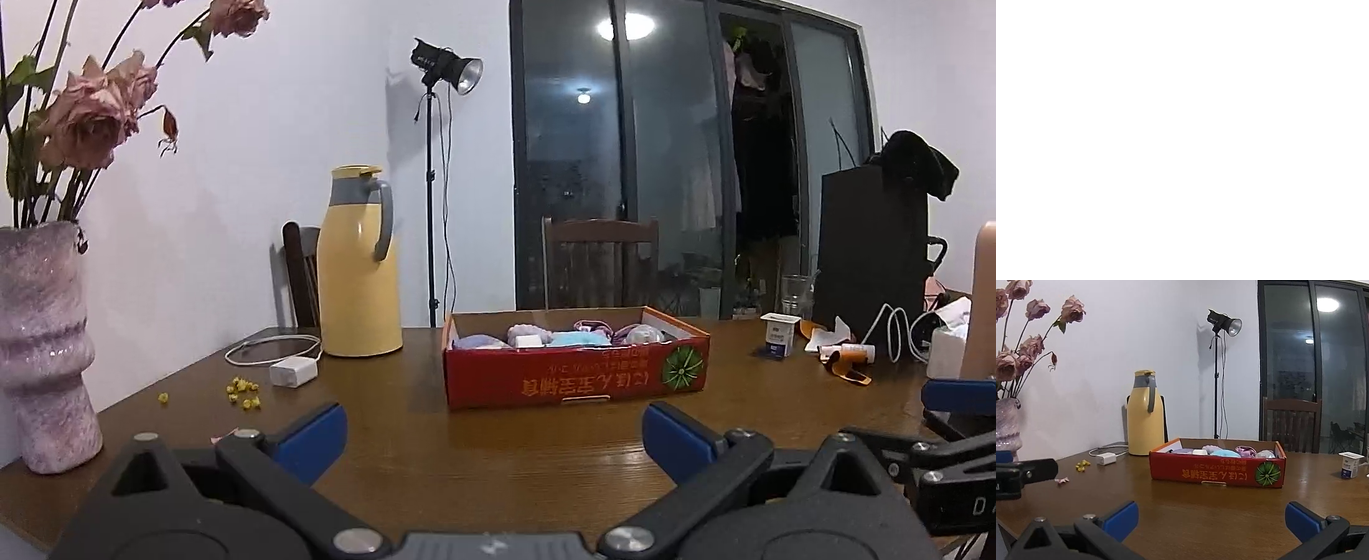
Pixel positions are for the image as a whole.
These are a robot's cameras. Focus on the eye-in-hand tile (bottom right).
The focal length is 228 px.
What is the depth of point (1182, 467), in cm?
53.3
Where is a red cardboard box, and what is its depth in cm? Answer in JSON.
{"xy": [1218, 470], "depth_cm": 51.7}
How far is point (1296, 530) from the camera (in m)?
0.116
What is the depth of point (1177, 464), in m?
0.534
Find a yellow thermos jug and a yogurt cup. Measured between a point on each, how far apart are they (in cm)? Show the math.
Yellow thermos jug: pixel (1146, 413), depth ≈ 77.0 cm
Yogurt cup: pixel (1349, 464), depth ≈ 55.1 cm
Offset in the image plane ≈ 63.6 cm
Depth offset = 77.0 - 55.1 = 21.9 cm
Straight-line distance = sqrt(offset in the image plane^2 + depth offset^2) = sqrt(63.6^2 + 21.9^2) = 67.3 cm
